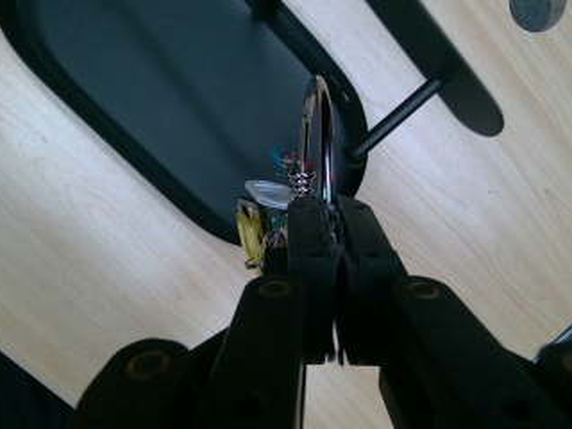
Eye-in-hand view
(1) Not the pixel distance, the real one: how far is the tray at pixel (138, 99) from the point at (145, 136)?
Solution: Approximately 0.028 meters.
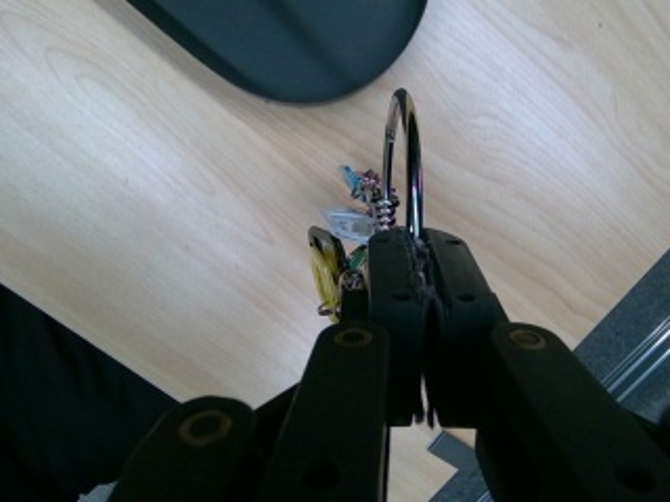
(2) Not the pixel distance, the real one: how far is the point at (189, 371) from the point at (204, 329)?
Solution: Approximately 0.033 meters.
